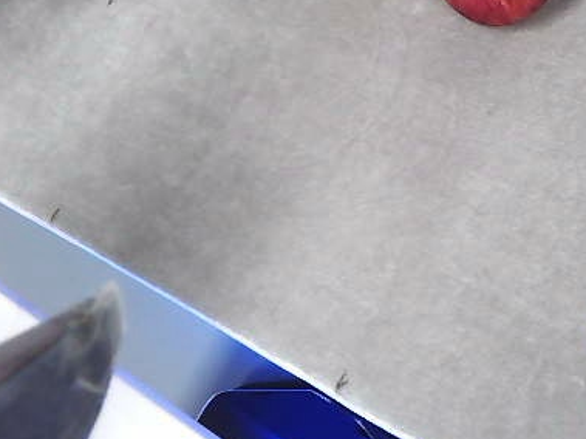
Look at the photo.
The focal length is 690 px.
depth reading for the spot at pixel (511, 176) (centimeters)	35.8
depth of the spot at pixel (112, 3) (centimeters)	50.1
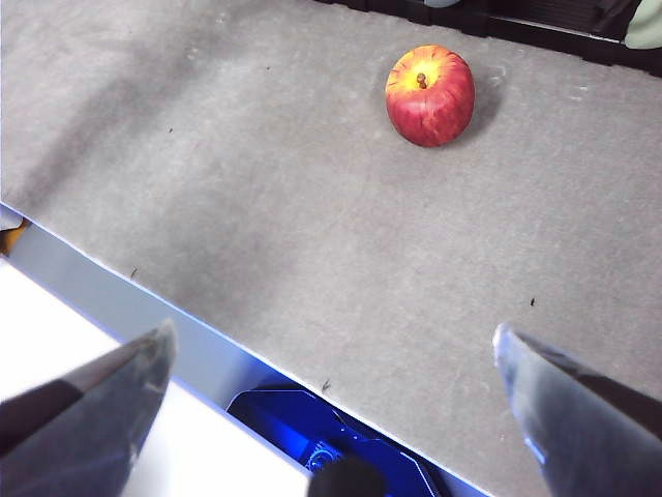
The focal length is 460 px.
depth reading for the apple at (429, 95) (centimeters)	34.7
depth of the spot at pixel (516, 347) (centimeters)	12.1
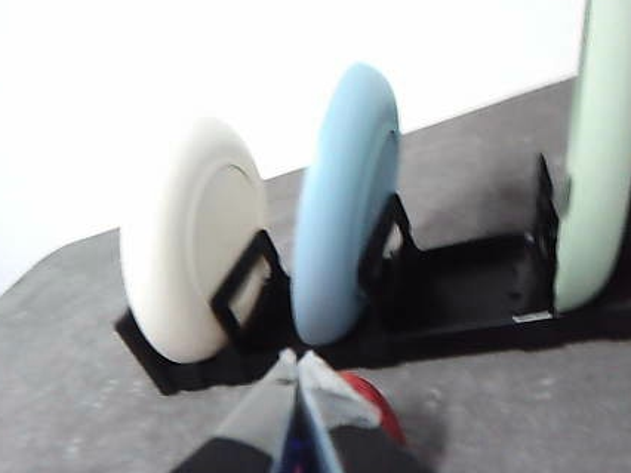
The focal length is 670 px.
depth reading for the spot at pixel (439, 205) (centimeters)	63.5
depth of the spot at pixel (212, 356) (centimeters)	52.6
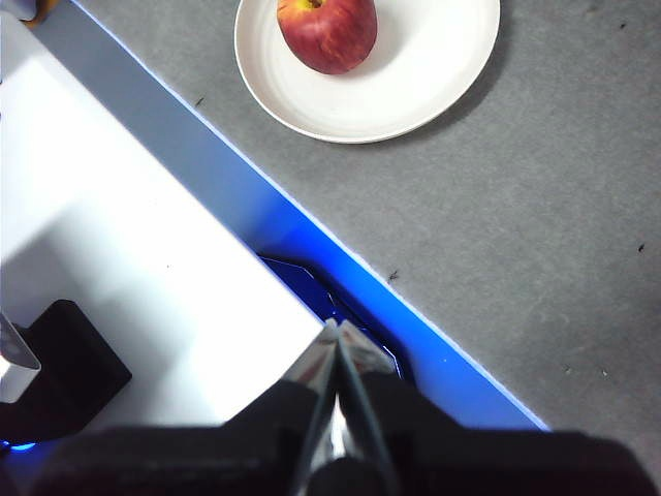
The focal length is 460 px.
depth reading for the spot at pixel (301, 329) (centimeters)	33.8
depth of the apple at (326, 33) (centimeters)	31.8
